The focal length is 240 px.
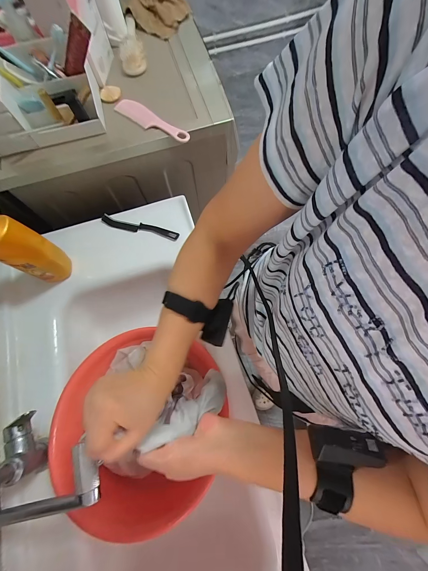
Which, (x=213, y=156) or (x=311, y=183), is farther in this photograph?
(x=213, y=156)

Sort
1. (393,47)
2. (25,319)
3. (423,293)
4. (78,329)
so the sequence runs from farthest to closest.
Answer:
(78,329)
(25,319)
(423,293)
(393,47)

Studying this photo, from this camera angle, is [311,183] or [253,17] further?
[253,17]

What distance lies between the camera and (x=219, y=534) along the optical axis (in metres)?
0.525

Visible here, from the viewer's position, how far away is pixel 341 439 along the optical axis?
0.803ft

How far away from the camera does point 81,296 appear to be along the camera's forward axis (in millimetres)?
597

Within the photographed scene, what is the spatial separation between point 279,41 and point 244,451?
82.11 inches

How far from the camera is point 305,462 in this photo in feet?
0.900

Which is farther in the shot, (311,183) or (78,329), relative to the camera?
(78,329)

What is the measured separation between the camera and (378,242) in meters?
0.163

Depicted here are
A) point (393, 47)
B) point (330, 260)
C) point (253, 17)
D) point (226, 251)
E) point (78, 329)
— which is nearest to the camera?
point (393, 47)

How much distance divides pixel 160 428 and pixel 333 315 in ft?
0.793

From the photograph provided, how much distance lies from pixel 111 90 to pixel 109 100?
0.022m

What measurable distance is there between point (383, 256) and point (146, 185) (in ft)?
2.143

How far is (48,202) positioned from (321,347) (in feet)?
2.376

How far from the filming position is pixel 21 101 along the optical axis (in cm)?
50.5

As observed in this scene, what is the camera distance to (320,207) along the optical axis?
18.8cm

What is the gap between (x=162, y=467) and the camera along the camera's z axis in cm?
27.7

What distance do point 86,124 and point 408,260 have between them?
0.646m

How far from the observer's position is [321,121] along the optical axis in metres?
0.169

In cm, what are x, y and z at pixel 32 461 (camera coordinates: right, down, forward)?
(-32.7, 31.6, 43.8)

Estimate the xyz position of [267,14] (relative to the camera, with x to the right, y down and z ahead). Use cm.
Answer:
(27.7, -141.4, 127.2)

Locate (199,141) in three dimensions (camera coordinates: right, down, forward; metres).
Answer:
(-0.035, -0.349, 0.591)
